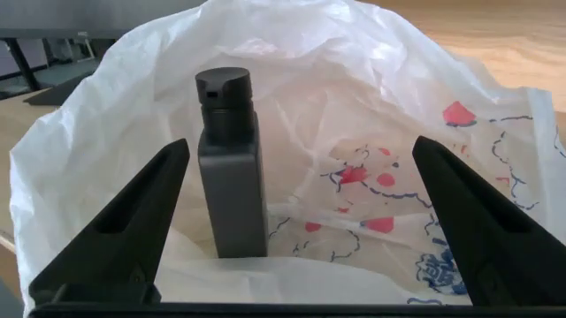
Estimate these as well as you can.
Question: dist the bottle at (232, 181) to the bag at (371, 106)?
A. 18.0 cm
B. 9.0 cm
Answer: A

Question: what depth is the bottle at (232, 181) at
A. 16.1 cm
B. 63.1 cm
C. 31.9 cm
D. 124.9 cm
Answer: A

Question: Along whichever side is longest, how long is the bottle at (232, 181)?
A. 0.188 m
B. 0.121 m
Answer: B

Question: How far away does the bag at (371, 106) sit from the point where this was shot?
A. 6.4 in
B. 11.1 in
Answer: B

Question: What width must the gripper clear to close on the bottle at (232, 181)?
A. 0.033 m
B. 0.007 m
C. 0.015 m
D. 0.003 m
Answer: A

